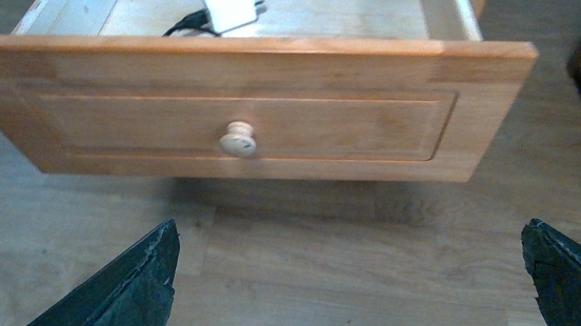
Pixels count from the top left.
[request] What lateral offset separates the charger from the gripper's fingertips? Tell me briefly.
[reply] It comes to 3.4 inches left.
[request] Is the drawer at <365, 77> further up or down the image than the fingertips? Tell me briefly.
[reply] The drawer at <365, 77> is further up in the image.
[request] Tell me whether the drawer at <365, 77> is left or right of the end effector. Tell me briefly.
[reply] Right!
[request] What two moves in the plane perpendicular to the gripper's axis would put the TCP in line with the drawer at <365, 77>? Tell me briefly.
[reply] The gripper should go 1.0 inches right and 1.2 inches down.
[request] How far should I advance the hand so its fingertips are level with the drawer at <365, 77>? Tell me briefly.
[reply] Still 6.7 inches.
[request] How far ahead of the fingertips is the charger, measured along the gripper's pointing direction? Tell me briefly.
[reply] Still 13.7 inches.
